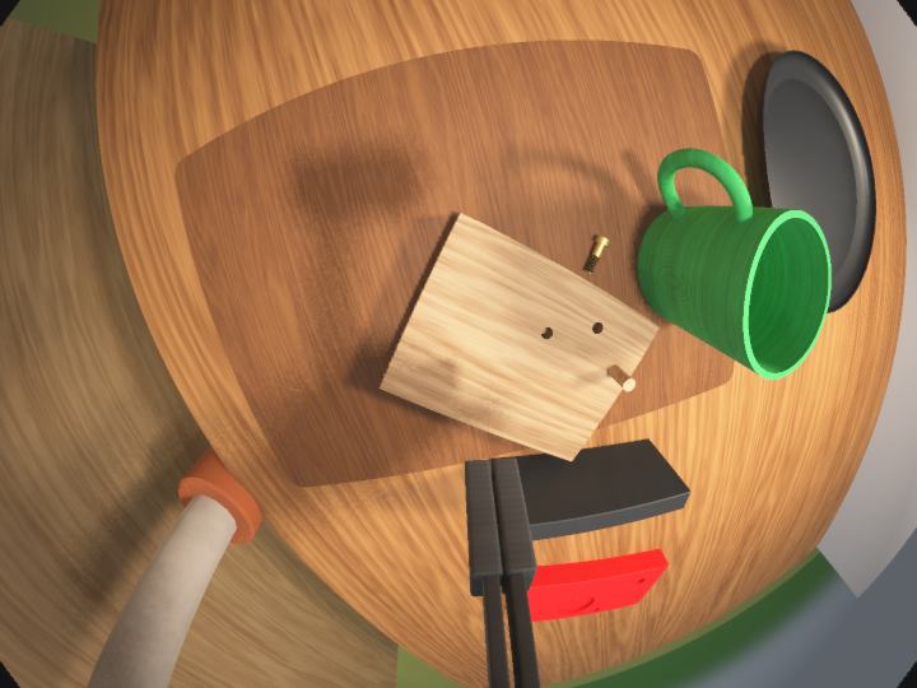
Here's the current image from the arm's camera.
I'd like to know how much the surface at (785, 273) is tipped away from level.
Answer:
90 deg.
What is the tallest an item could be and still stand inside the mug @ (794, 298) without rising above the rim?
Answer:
9.3 cm.
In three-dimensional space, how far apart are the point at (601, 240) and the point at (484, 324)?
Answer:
8.8 cm.
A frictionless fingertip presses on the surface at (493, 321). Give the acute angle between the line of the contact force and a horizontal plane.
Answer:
90 deg.
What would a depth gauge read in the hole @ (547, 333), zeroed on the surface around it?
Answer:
1.0 cm.
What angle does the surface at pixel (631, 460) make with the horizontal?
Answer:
90 deg.
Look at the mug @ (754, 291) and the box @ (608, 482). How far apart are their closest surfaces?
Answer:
10.0 cm.
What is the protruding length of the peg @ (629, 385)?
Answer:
2.1 cm.
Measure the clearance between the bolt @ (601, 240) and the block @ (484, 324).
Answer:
0.5 cm.
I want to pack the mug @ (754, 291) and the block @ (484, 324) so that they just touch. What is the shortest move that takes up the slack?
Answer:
0.8 cm.
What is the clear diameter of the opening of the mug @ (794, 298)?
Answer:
7.8 cm.
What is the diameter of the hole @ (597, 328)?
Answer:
0.7 cm.
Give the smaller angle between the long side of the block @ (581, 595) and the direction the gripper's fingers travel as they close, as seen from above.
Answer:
8 deg.
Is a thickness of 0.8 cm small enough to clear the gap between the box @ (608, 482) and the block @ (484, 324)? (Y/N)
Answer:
N.
